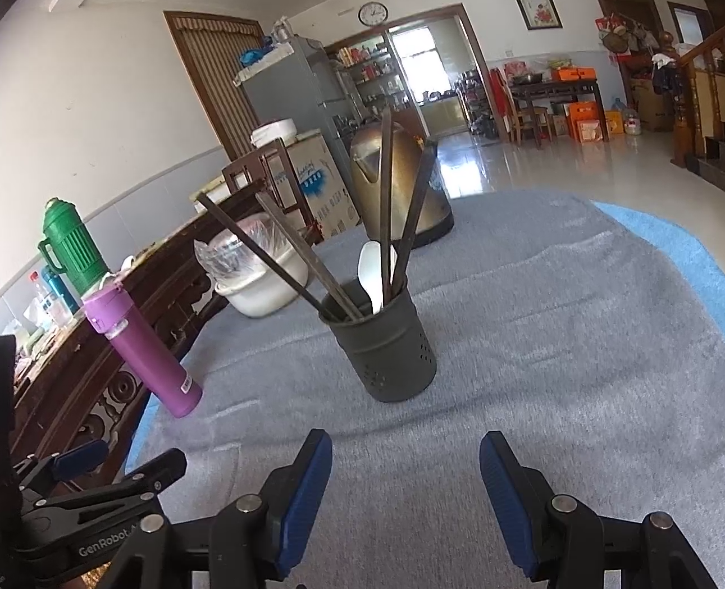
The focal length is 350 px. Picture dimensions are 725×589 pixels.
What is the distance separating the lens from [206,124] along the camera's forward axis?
2189mm

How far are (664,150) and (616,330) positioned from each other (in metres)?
3.696

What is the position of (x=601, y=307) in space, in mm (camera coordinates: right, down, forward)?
(240, 6, 290)

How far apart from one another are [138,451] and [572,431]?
1.871 feet

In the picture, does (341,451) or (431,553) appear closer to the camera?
(431,553)

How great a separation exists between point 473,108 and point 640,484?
16.309 feet

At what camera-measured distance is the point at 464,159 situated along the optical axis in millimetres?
3636

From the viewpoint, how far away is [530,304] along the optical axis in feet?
1.120

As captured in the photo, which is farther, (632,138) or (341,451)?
(632,138)

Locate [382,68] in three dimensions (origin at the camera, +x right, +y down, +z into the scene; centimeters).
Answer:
(16.6, -300.0, 385.1)

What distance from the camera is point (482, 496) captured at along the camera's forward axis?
0.198m

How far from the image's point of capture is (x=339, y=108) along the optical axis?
2.894m

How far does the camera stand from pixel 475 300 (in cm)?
38.8

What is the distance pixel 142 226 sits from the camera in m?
1.612

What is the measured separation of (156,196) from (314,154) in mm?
1111

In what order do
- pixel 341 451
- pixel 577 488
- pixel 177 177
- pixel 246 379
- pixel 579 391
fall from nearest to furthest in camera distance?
pixel 577 488 → pixel 579 391 → pixel 341 451 → pixel 246 379 → pixel 177 177

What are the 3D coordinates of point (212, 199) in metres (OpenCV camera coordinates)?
(-0.841, -0.549, 1.763)

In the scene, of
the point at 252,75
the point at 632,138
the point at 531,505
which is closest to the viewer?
the point at 531,505

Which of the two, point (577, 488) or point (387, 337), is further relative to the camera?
point (387, 337)

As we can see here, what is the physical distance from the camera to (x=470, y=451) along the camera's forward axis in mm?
232

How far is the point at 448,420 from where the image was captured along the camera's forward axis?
0.865 ft

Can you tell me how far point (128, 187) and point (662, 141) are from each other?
4.728m

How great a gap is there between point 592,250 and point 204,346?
660 mm
